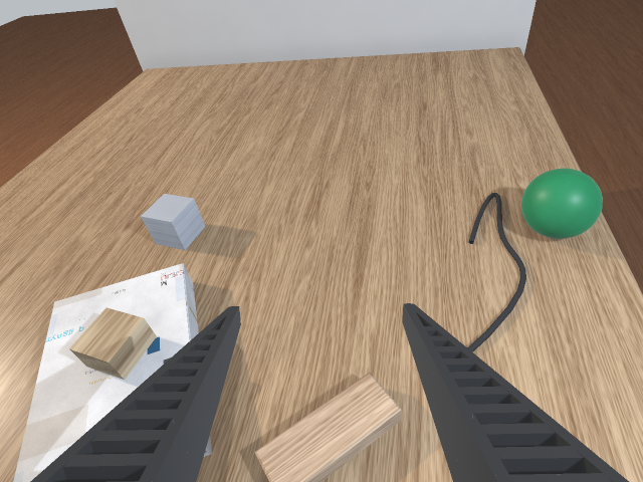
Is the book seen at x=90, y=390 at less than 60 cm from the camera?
Yes.
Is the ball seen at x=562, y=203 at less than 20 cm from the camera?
No.
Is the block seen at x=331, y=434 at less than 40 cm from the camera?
Yes.
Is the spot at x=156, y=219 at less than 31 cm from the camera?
No.
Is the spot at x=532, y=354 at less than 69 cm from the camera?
Yes.
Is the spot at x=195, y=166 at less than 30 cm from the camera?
No.
